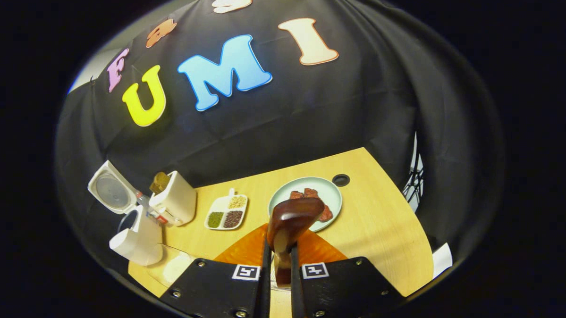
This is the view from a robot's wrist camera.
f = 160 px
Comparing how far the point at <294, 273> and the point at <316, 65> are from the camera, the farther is the point at <316, 65>.
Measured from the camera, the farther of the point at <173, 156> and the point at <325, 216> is the point at <173, 156>.
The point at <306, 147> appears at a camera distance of 62.5 centimeters.
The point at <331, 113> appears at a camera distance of 55.2 centimeters.
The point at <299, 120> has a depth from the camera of 57.3 centimeters.
